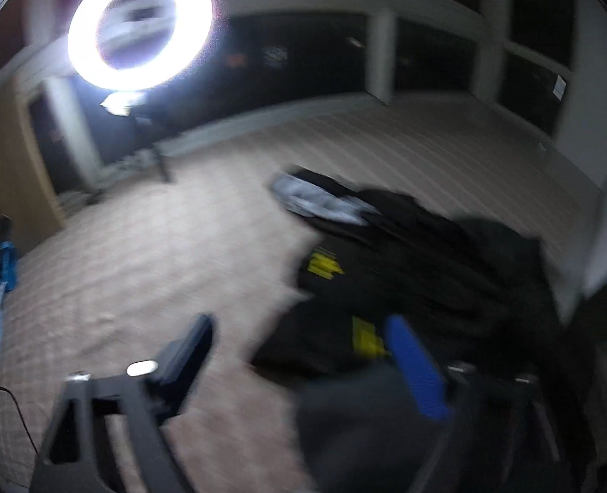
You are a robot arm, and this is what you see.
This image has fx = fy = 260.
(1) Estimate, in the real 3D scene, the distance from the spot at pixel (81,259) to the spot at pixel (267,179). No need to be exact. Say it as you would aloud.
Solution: Thirty-nine centimetres
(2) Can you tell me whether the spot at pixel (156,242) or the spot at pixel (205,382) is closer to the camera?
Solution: The spot at pixel (205,382)
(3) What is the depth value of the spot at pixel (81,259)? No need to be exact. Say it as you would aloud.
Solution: Thirty-five centimetres
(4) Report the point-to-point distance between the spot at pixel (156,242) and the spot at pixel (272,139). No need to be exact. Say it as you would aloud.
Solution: Thirty-five centimetres
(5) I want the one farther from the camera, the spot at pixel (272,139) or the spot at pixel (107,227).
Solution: The spot at pixel (272,139)
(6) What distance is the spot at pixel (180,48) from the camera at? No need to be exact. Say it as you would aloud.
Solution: Twenty-nine centimetres
